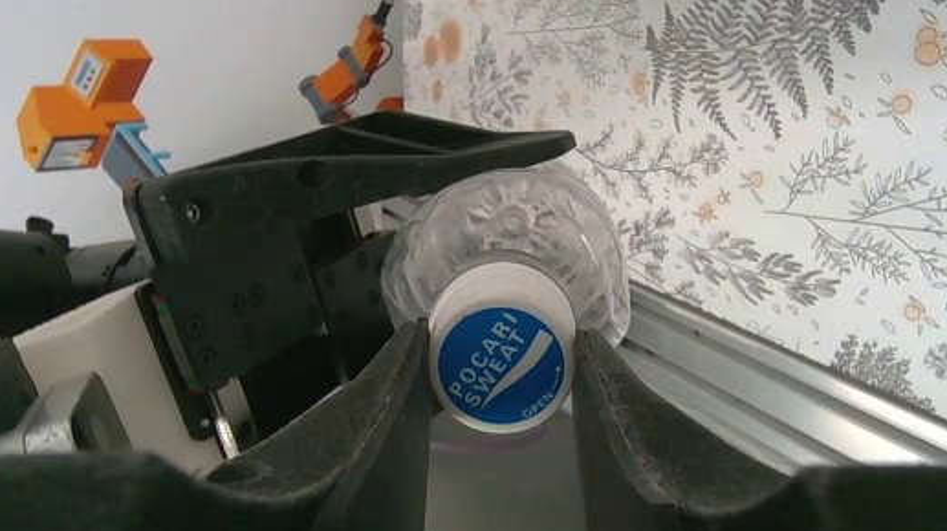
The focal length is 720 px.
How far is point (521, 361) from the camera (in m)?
0.145
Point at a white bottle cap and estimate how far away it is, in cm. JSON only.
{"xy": [500, 321], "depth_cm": 14.3}
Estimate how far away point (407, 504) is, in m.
0.114
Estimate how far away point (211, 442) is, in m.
0.217
